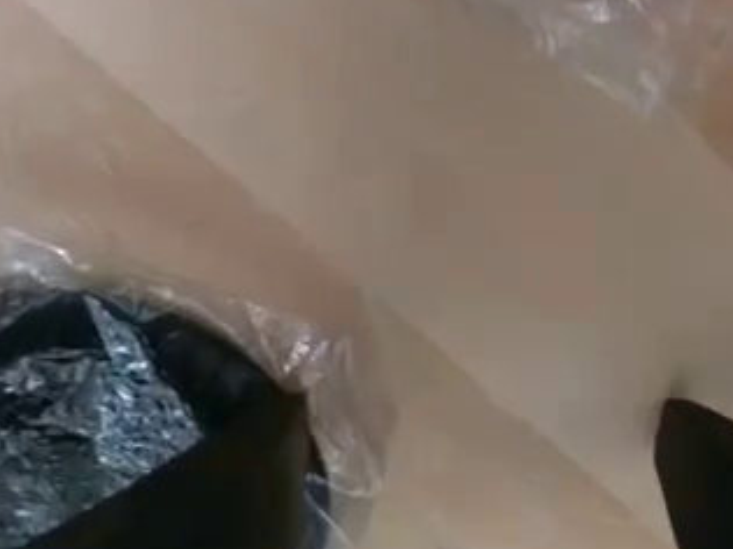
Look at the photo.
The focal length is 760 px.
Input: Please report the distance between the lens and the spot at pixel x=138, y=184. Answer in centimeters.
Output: 9.9 cm
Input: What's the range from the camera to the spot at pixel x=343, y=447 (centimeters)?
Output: 11.4 cm
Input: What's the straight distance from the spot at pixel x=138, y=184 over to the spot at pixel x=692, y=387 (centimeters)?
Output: 8.1 cm
